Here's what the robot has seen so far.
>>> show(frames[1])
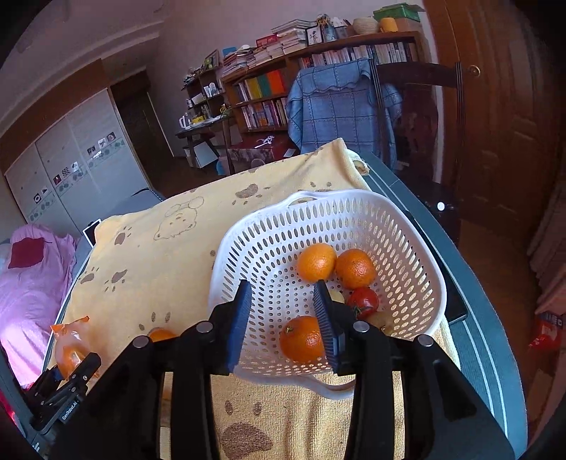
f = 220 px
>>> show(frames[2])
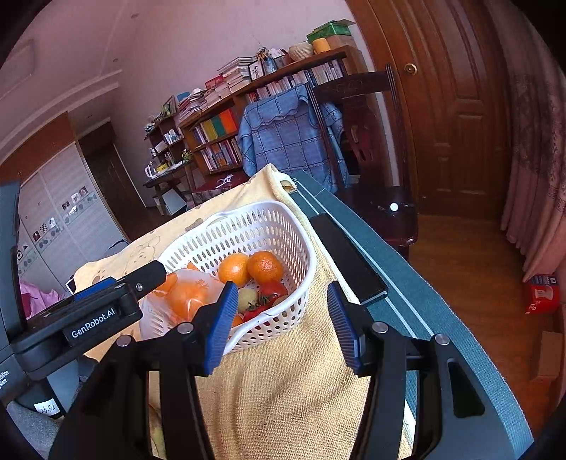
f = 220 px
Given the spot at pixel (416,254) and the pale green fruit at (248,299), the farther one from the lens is the spot at pixel (416,254).
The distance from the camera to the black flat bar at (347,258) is 0.23 meters.
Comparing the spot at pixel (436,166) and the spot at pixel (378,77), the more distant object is the spot at pixel (436,166).
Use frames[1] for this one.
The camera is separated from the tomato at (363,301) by 0.17 meters.
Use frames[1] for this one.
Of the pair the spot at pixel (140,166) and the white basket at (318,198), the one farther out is the spot at pixel (140,166).
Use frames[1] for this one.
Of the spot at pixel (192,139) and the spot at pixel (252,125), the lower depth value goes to the spot at pixel (252,125).
